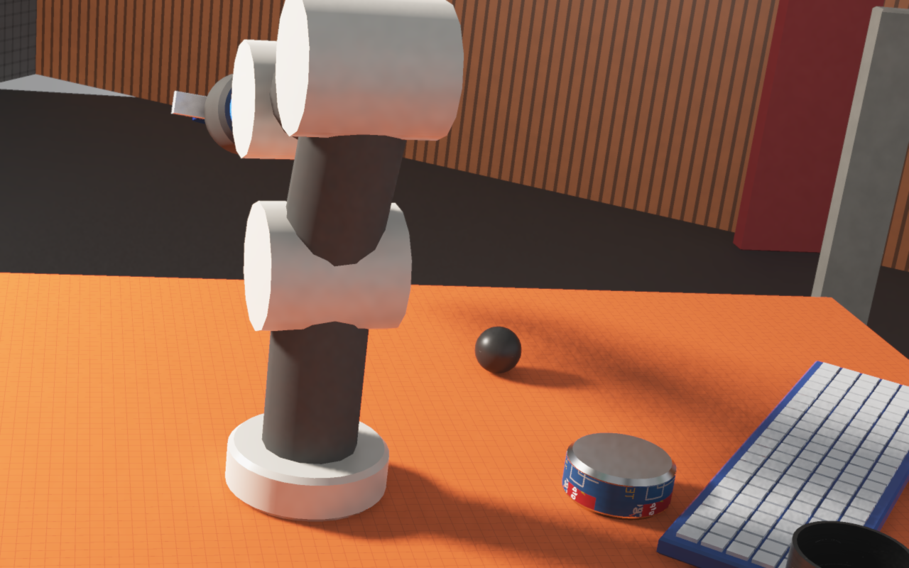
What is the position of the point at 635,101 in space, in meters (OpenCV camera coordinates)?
(0.565, -0.572, 4.623)

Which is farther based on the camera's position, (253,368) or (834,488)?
(253,368)

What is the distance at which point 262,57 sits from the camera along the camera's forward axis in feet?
3.68

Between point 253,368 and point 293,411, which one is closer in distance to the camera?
point 293,411

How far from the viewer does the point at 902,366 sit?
4.858ft

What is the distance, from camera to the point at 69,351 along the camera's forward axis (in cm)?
128.1

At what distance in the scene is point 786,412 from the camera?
129.5cm

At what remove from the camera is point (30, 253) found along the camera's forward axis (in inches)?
146.76

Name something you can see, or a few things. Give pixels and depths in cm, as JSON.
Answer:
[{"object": "ball", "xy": [498, 349], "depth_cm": 132.0}]

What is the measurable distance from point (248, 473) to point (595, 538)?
256 millimetres

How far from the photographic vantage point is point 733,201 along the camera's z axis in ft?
15.06

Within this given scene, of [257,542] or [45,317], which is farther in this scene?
[45,317]

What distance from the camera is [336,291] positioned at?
3.304 feet

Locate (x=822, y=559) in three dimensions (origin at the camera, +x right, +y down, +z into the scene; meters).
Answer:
(0.245, 0.184, 0.986)

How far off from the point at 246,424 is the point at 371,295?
16.7 cm

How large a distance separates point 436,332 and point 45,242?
2.61 metres

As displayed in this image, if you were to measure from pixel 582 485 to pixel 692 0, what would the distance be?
3558mm

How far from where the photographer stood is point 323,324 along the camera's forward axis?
1.03 m
